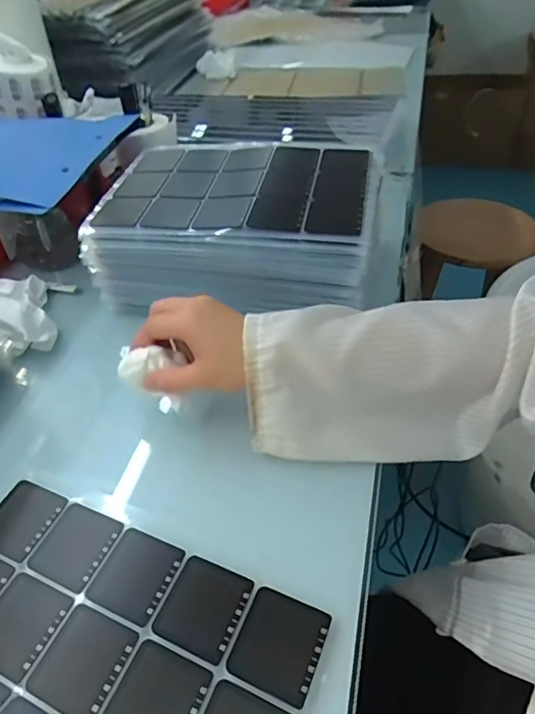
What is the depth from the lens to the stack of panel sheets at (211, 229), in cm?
57.0
